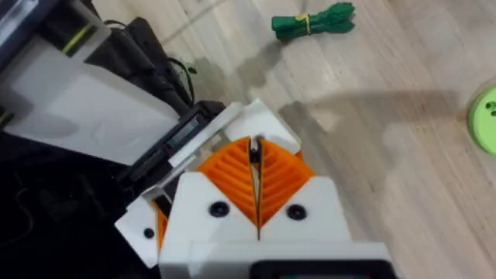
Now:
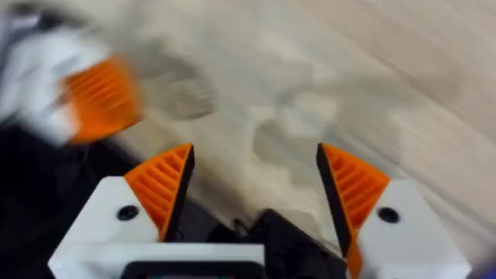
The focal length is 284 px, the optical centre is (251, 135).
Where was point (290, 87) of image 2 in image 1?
[378, 223]
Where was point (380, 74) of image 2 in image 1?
[473, 257]
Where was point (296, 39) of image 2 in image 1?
[407, 186]
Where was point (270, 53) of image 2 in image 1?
[374, 184]
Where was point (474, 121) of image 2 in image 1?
out of view
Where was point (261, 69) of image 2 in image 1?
[359, 192]
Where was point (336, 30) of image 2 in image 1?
[451, 198]
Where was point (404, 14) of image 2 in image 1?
out of view
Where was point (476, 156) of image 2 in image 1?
out of view
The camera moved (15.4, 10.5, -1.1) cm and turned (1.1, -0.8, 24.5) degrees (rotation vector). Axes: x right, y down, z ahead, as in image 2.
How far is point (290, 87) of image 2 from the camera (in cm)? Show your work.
Same point in image 1: (378, 223)
Lens distortion: small
With the camera's turn undone = (378, 223) rotated by (-1.1, 0.8, -24.5) degrees = (410, 167)
Parallax in x = 410 - 290 = 120 px
Pixels from centre = 410 - 251 = 159 px
Depth = (focal length * move right - pixels from centre * move ahead) / parallax = (284 * 15.4 - 159 * (-1.1)) / 120 = (4373.6 - (-174.9)) / 120 = 4548.5 / 120 = 37.9 cm
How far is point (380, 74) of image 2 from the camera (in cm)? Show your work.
Same point in image 1: (473, 257)
Lens distortion: small
With the camera's turn undone = (473, 257) rotated by (-1.1, 0.8, -24.5) degrees = (513, 159)
Parallax in x = 513 - 380 = 133 px
Pixels from centre = 513 - 251 = 262 px
Depth = (focal length * move right - pixels from centre * move ahead) / parallax = (284 * 15.4 - 262 * (-1.1)) / 133 = (4373.6 - (-288.2)) / 133 = 4661.8 / 133 = 35.1 cm
